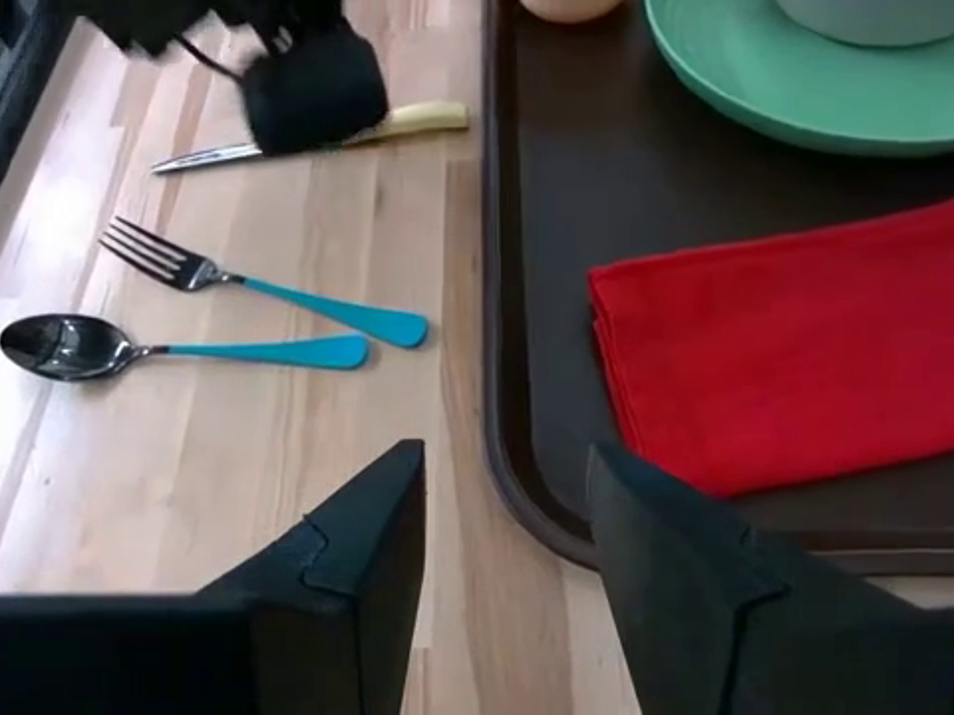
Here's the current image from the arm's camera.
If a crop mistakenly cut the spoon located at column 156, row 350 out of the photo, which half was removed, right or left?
left
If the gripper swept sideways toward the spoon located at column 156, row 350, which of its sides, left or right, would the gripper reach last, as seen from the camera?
left
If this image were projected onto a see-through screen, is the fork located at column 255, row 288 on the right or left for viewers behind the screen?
right
